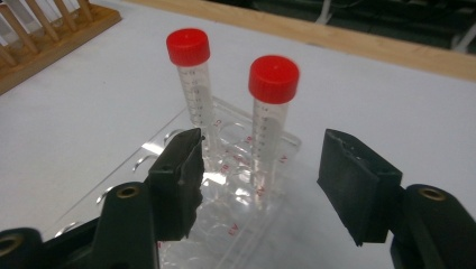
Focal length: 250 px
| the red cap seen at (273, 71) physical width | 20 millimeters |
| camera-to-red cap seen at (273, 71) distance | 99 millimeters |
